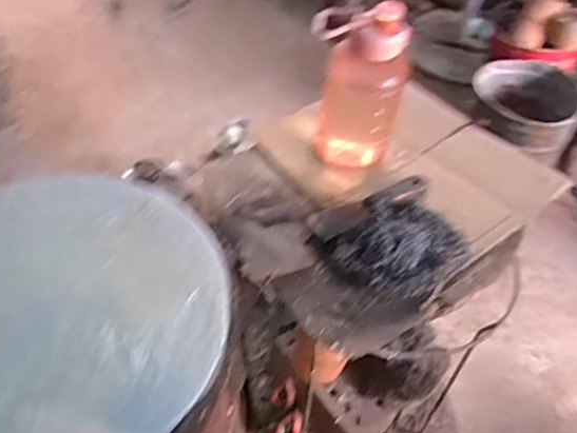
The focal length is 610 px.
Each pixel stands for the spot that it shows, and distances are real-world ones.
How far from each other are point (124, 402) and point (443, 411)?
76.6 cm

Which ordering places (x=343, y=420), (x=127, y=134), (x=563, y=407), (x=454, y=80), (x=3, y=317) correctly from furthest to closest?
(x=454, y=80) > (x=127, y=134) > (x=563, y=407) > (x=343, y=420) > (x=3, y=317)

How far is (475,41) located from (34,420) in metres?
2.36

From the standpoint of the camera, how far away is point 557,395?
151.0 centimetres

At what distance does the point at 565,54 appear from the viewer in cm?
191.7

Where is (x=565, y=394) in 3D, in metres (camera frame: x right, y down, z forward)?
(0.696, 0.451, 1.512)

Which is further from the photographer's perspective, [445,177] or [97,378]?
[445,177]

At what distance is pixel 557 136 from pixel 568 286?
412mm

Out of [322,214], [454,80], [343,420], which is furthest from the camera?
[454,80]

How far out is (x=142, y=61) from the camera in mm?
2389

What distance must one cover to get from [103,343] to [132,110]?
5.222ft

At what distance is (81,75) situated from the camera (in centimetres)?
254.6

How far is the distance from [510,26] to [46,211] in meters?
1.77

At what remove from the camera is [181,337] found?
1.965 ft

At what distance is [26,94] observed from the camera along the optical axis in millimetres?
2208

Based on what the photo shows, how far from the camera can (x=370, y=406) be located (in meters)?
1.05

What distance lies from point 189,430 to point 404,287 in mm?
331

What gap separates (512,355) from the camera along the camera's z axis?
157.4 centimetres

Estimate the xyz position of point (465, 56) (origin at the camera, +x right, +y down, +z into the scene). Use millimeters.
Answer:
(693, -619, 2485)

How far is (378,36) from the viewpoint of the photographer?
79.9 centimetres

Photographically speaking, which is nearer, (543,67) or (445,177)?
(445,177)

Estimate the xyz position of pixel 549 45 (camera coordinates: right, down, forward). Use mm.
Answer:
(782, -506, 1912)

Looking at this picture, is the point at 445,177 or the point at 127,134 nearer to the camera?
the point at 445,177
